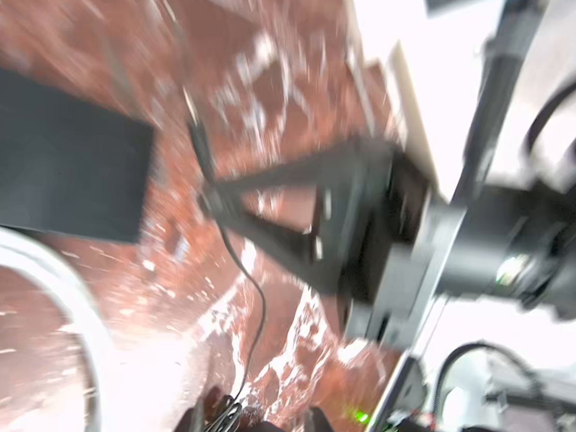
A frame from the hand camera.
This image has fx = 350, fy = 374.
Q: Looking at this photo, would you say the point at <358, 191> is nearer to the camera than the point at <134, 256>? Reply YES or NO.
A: YES
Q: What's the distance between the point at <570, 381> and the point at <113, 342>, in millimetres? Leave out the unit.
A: 750
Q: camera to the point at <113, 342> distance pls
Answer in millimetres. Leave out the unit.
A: 199
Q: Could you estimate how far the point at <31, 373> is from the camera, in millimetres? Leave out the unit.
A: 168
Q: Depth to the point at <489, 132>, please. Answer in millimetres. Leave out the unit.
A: 137
